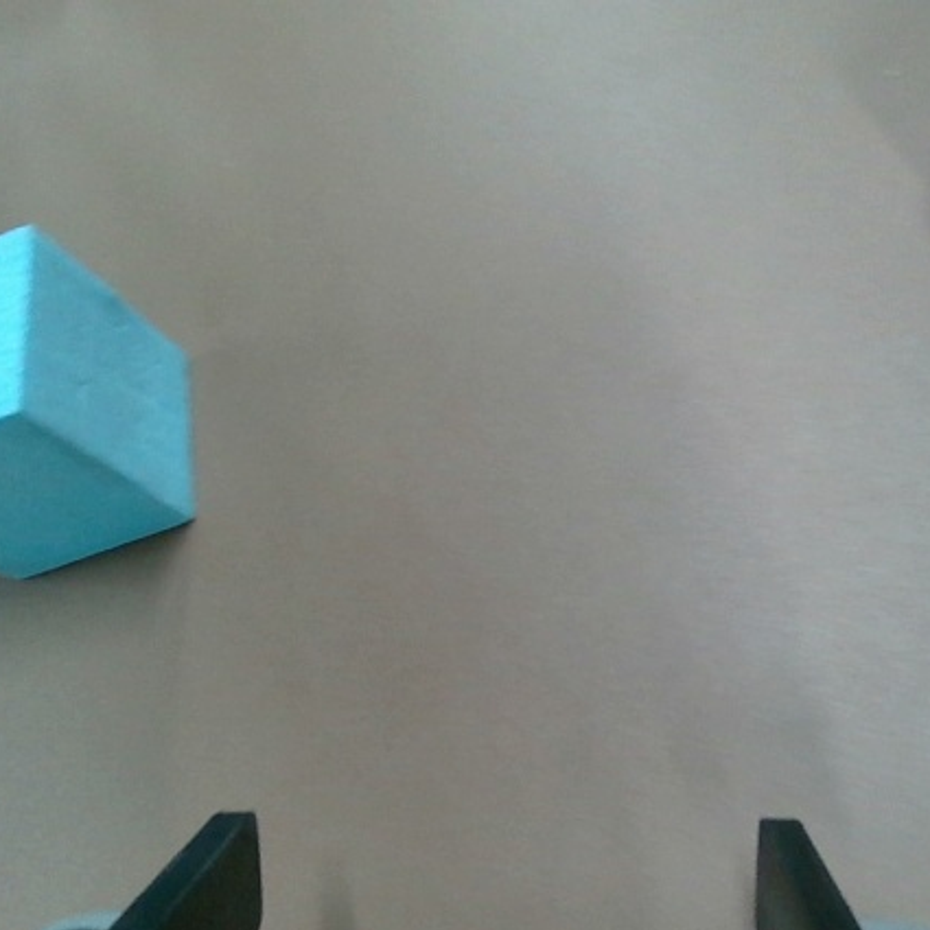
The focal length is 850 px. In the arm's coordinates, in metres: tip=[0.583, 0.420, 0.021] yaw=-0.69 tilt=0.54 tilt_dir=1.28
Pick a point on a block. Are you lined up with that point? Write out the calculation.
Block: at (29, 436)
Going straight down, the gripper lands at: (551, 839)
Error right in the picture: about -0.114 m
Error up in the picture: about 0.090 m
Picture right, in the arm's axes = (cos(yaw), sin(yaw)) = (cos(-0.69), sin(-0.69)) = (0.771, -0.637)
Picture up, in the arm's axes = (-sin(yaw), cos(yaw)) = (0.637, 0.771)
Move = error right * picture right + error up * picture up = -0.114 * (0.771, -0.637) + 0.090 * (0.637, 0.771) = (-0.031, 0.142) m
New position = tip + move = (0.583, 0.420) + (-0.031, 0.142) = (0.552, 0.562) m
Distance to move = sqrt((-0.031)^2 + 0.142^2) = 0.145 m
Lined up (within 0.02 m)? 0.145 >= 0.02, so no
